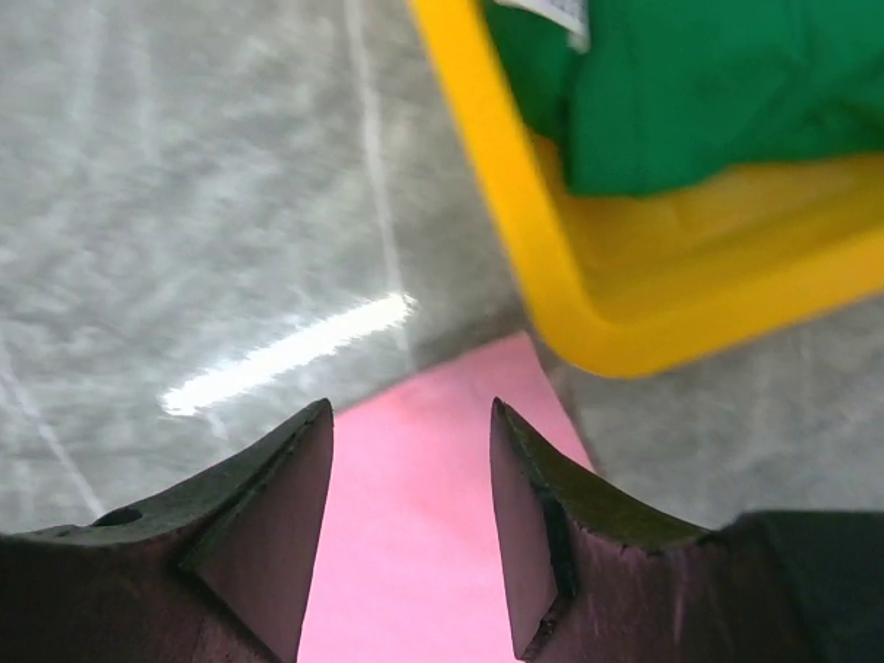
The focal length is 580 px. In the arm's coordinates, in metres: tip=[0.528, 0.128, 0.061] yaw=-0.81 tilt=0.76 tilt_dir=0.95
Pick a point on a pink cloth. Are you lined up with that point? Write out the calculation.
Pink cloth: at (407, 620)
Spot straight below the gripper: (438, 384)
Offset right in the picture: about -0.013 m
Offset up in the picture: about -0.089 m
Picture right, in the arm's axes = (cos(yaw), sin(yaw)) = (cos(-0.81), sin(-0.81)) = (0.689, -0.724)
Picture up, in the arm's axes = (-sin(yaw), cos(yaw)) = (0.724, 0.689)
Move = offset right * picture right + offset up * picture up = -0.013 * (0.689, -0.724) + (-0.089) * (0.724, 0.689) = (-0.073, -0.052) m
Target = tip + move = (0.528, 0.128) + (-0.073, -0.052) = (0.455, 0.076) m
Length of the move = sqrt((-0.073)^2 + (-0.052)^2) = 0.090 m
Lined up (within 0.02 m)? 0.090 >= 0.02, so no
